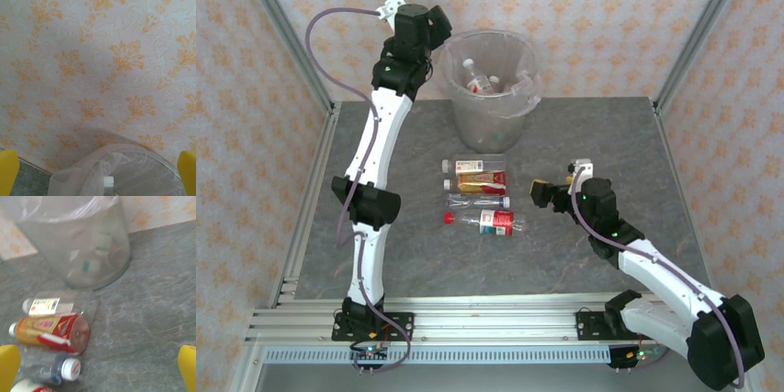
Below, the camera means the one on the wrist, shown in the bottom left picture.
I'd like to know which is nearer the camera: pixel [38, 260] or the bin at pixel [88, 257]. bin at pixel [88, 257]
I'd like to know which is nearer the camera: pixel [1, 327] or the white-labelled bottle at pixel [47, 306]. white-labelled bottle at pixel [47, 306]
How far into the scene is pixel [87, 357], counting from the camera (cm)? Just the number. 30
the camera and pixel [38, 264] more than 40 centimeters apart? yes
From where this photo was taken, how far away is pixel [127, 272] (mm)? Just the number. 404
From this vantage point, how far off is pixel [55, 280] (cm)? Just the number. 50
